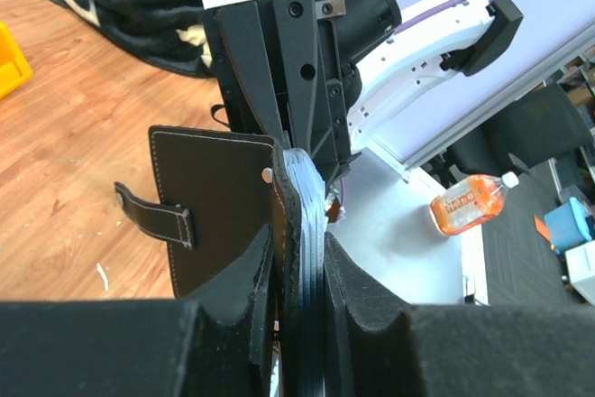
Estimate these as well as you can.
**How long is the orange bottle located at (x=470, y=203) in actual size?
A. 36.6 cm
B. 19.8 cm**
B

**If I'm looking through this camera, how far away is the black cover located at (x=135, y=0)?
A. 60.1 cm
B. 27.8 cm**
A

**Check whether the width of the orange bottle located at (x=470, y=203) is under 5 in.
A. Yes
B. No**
A

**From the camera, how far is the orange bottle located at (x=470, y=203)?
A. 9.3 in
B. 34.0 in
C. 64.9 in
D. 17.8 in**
B

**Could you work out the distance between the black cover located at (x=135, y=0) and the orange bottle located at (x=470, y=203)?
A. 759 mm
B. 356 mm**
A

